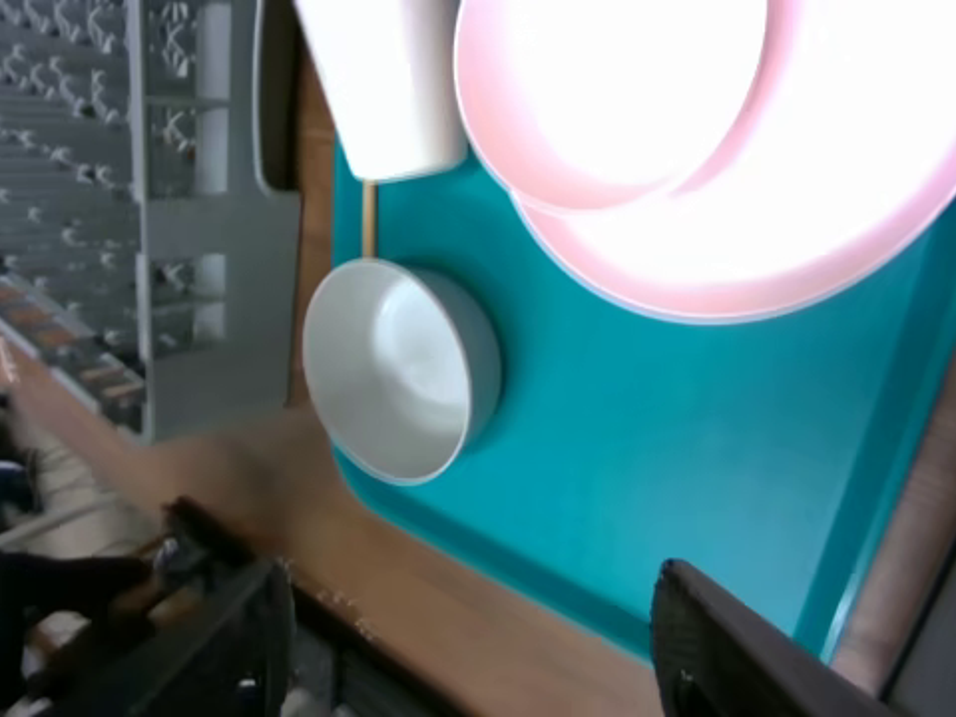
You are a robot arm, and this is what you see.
the large pink-white plate at pixel x=887, y=80 distance (gripper tips) (cm): 22.4
remaining TCP advance to the teal tray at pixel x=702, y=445 (cm): 17.7
sideways move to the teal tray (cm): 10.4 to the right
